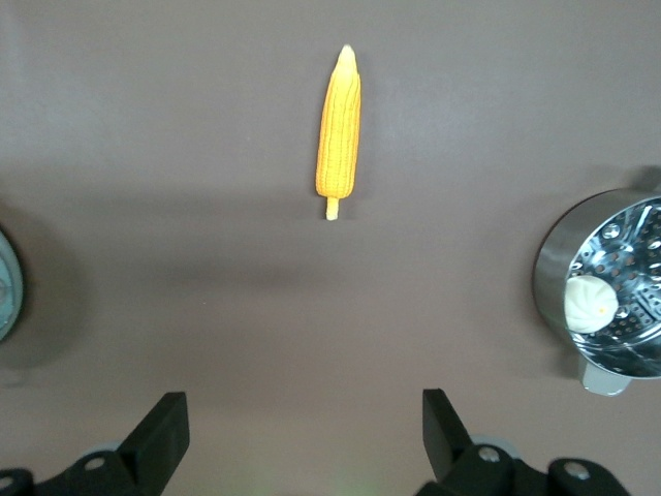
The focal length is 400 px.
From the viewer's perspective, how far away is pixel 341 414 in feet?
2.02

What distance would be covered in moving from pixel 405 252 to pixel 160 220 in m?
0.34

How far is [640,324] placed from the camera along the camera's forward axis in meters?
0.57

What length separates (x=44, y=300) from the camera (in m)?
0.58

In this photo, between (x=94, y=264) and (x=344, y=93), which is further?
(x=94, y=264)

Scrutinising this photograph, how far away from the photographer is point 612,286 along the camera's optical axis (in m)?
0.56

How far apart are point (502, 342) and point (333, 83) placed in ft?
1.41

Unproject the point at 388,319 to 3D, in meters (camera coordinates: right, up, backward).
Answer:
(0.080, -0.101, -0.577)

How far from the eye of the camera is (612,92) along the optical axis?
1.631ft

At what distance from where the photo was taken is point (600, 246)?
549mm

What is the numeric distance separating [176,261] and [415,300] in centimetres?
34.3

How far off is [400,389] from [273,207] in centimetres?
33.0

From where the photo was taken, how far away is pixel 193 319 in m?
0.58

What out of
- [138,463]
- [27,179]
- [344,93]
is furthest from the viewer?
[27,179]

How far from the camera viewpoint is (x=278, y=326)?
582 millimetres

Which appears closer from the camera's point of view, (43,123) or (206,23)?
(206,23)

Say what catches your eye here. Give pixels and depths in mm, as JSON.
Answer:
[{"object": "white bun", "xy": [589, 304], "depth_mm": 521}, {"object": "perforated steamer insert", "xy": [639, 295], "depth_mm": 560}]

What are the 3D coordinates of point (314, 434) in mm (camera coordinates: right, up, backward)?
(-29, -290, -625)
